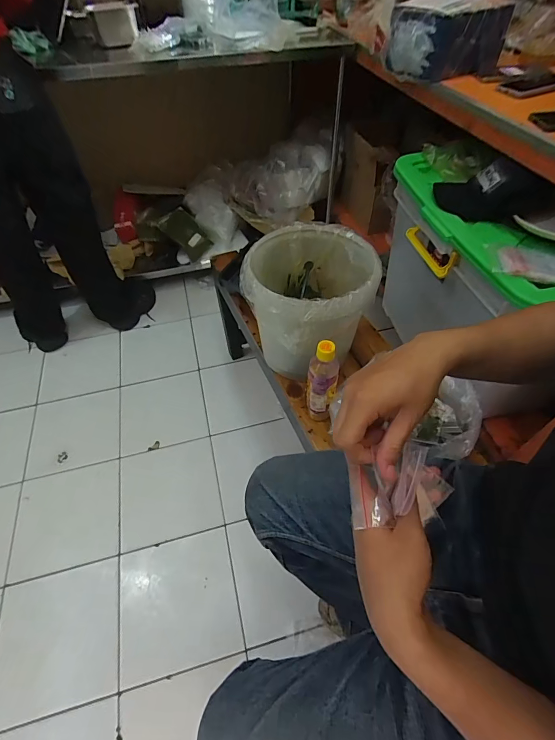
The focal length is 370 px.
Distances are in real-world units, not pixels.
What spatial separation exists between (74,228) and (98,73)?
505mm

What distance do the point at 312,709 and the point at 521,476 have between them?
1.294 ft

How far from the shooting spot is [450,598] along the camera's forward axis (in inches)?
17.02

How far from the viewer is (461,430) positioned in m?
0.694

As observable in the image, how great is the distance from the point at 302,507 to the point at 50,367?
1.356 meters

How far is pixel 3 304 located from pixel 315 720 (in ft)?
6.377

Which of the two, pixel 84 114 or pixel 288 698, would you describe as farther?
pixel 84 114

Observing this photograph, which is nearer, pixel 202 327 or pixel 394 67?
pixel 394 67

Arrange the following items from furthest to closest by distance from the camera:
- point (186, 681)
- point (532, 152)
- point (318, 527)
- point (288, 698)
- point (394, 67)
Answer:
point (394, 67)
point (186, 681)
point (532, 152)
point (318, 527)
point (288, 698)

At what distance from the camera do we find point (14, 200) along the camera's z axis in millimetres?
1199

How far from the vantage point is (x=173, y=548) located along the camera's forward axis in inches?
40.67

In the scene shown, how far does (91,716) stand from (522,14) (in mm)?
2303

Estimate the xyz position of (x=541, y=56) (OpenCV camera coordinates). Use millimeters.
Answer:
(632, -751, 877)

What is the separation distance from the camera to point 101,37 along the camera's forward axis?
50.20 inches

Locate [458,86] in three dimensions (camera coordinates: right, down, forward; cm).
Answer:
(43.0, -67.4, 86.9)

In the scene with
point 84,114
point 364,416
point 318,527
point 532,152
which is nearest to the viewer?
point 364,416

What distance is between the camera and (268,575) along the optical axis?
1028 mm

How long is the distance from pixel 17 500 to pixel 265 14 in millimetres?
1872

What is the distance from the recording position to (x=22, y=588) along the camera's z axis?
1007 millimetres

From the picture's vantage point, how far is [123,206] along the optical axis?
189.3cm

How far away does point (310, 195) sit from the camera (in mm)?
1667

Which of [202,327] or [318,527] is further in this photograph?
[202,327]

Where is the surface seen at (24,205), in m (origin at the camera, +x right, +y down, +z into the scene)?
(-0.851, -0.553, 1.227)
